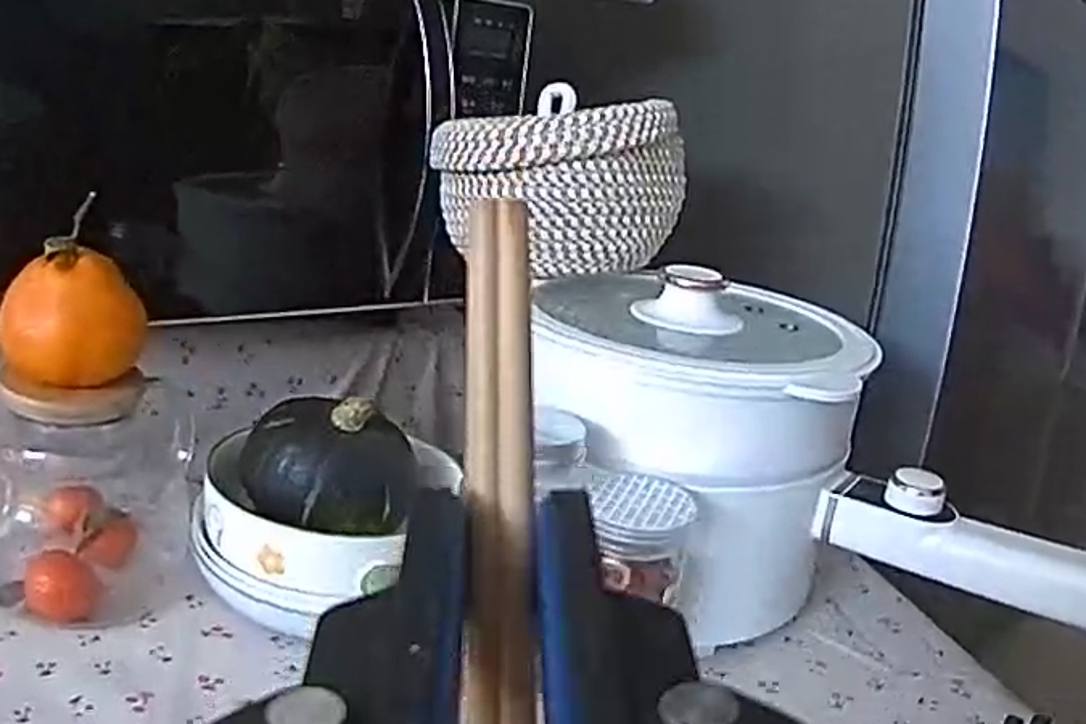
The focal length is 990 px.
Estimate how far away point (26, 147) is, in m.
0.542
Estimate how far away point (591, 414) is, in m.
0.500
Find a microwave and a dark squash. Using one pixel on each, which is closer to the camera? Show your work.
Microwave: at (232, 103), depth ≈ 62.9 cm
Dark squash: at (330, 467), depth ≈ 51.5 cm
Depths: 51.5 < 62.9
Answer: dark squash
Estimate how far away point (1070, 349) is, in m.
0.970
